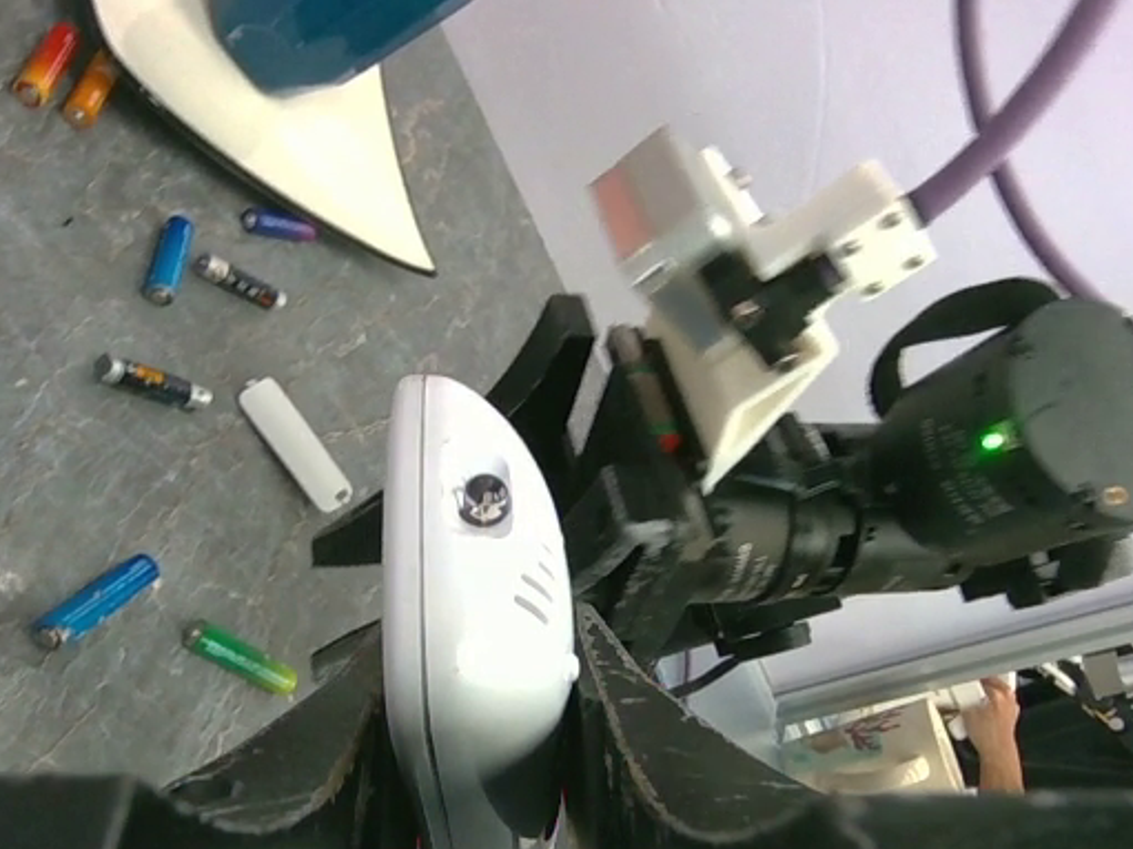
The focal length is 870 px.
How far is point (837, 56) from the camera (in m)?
0.68
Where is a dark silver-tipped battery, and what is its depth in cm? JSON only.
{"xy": [125, 373], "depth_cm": 29.0}
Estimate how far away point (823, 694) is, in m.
0.85
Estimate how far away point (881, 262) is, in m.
0.18
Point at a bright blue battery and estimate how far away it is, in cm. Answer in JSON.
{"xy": [120, 584], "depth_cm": 25.9}
